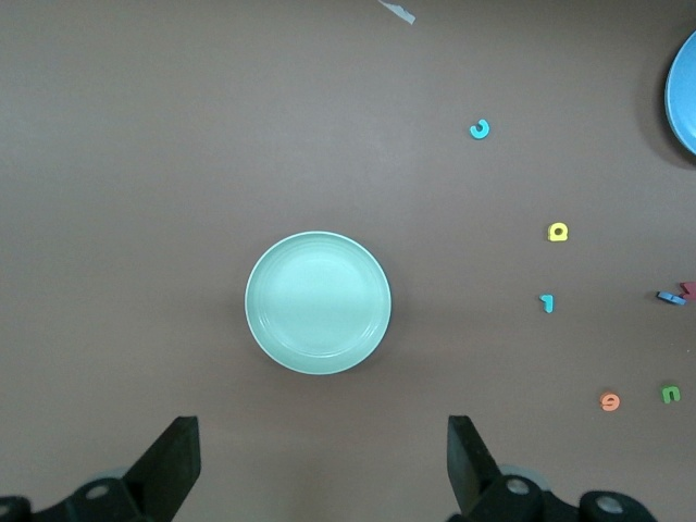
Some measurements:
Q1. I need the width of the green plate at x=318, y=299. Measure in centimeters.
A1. 19.7 cm

